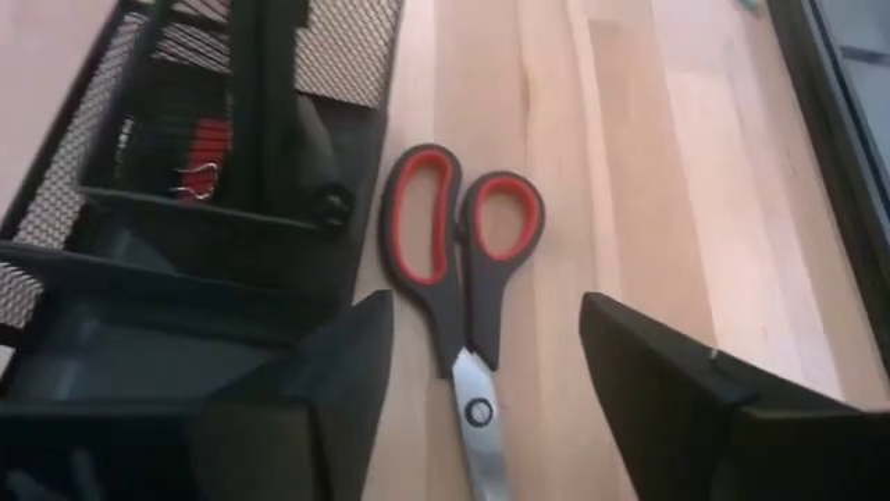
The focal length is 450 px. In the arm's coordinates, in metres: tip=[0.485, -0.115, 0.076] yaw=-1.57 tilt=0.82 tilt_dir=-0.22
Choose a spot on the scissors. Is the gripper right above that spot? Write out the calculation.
Scissors: pixel (465, 340)
Going straight down, the gripper lands at: (425, 377)
Gap right in the image ≈ 0.015 m
Gap up in the image ≈ 0.014 m
Image right, in the arm's axes = (cos(yaw), sin(yaw)) = (cos(-1.57), sin(-1.57)) = (0.001, -1.000)
Image up, in the arm's axes = (-sin(yaw), cos(yaw)) = (1.000, 0.001)
Move = gap right × image right + gap up × image up = 0.015 × (0.001, -1.000) + 0.014 × (1.000, 0.001) = (0.014, -0.015) m
Goal = tip + move = (0.485, -0.115) + (0.014, -0.015) = (0.499, -0.130) m
Length of the move = √(0.014² + (-0.015)²) = 0.021 m
Lined up (within 0.02 m)? 0.021 ≥ 0.02, so no
